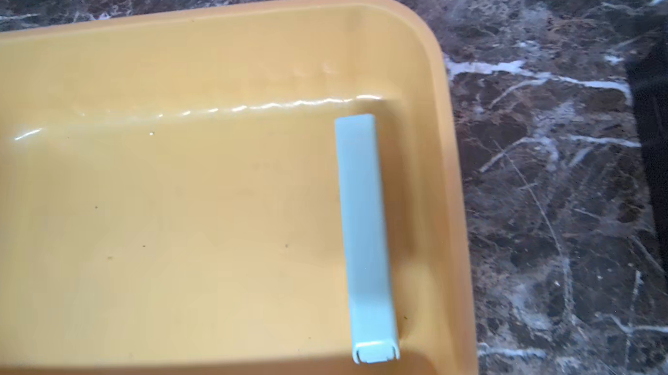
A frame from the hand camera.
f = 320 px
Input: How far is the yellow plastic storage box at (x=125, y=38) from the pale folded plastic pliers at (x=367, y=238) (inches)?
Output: Close to 7.3 in.
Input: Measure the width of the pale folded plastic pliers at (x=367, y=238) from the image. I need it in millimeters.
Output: Roughly 26 mm.
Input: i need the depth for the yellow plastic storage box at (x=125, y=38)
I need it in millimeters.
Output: About 195 mm from the camera.
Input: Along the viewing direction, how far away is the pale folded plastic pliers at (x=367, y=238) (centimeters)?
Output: The pale folded plastic pliers at (x=367, y=238) sits about 19.3 cm away.
